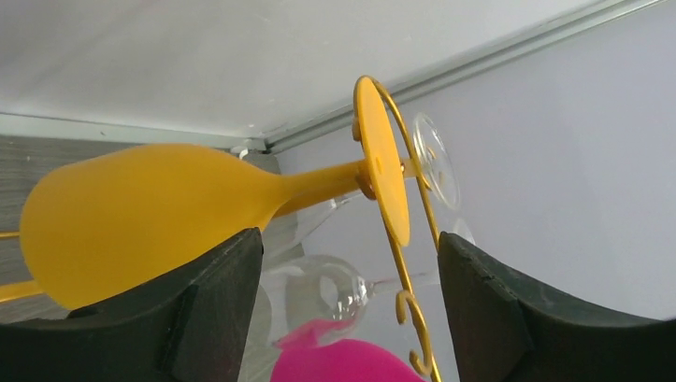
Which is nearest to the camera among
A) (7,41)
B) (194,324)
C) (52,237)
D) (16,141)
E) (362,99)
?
(194,324)

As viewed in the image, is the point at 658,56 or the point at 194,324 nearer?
the point at 194,324

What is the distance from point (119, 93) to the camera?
41.1 centimetres

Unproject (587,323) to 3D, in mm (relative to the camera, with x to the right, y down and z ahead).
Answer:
(39, 21, 61)

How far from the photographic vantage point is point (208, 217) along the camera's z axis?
17.5 cm

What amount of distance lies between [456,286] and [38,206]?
18.5 centimetres

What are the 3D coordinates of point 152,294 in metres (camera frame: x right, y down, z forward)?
(-0.039, 0.022, 0.087)

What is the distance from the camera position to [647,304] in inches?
23.28

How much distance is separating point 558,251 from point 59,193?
663 mm

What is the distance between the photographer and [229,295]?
114 mm

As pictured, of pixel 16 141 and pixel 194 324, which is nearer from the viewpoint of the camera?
pixel 194 324

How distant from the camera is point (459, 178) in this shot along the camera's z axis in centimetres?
68.5

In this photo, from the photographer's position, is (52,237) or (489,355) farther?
(52,237)

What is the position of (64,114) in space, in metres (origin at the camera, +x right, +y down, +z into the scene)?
(-0.276, -0.078, 0.416)

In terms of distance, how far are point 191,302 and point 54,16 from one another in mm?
284

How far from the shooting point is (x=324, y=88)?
0.589 m

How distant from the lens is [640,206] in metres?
0.589

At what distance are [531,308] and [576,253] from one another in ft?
2.143

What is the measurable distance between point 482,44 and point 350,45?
0.259 m

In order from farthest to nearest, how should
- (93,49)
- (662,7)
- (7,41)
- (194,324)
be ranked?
(662,7), (93,49), (7,41), (194,324)

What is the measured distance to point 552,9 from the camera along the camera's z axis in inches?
22.04

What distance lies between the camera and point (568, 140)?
0.622 metres

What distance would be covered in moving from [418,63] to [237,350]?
0.562 meters
